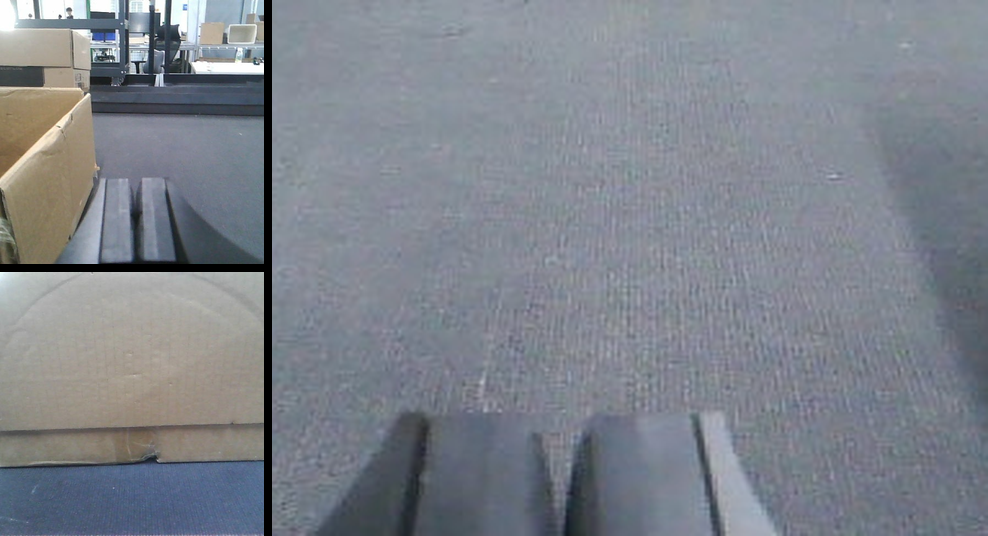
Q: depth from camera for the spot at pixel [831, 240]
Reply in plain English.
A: 516 millimetres or so.
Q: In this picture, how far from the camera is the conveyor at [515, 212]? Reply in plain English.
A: 533 millimetres, roughly.
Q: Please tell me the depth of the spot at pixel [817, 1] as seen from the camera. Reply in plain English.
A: I'd estimate 816 millimetres.
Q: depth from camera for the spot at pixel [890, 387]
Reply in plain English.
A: I'd estimate 422 millimetres.
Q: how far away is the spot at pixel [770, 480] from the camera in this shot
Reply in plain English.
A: Somewhere near 379 millimetres.
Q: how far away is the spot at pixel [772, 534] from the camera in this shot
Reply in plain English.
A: Approximately 91 millimetres.
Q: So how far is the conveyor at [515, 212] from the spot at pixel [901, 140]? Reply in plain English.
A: Around 197 millimetres, point to point.
